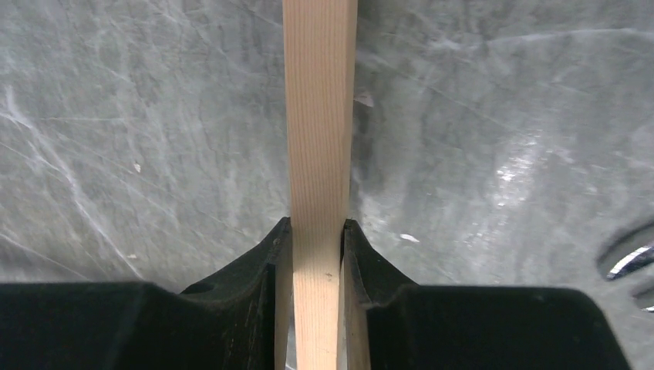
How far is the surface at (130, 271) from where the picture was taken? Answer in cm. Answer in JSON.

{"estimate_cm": 23.7}

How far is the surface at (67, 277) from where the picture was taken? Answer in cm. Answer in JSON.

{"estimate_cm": 25.9}

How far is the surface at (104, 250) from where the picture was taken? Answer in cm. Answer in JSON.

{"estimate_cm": 23.2}

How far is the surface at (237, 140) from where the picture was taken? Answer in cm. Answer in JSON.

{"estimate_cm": 16.4}

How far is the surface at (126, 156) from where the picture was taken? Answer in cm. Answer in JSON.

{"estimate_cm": 18.5}

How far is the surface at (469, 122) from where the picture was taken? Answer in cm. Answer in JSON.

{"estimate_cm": 13.4}

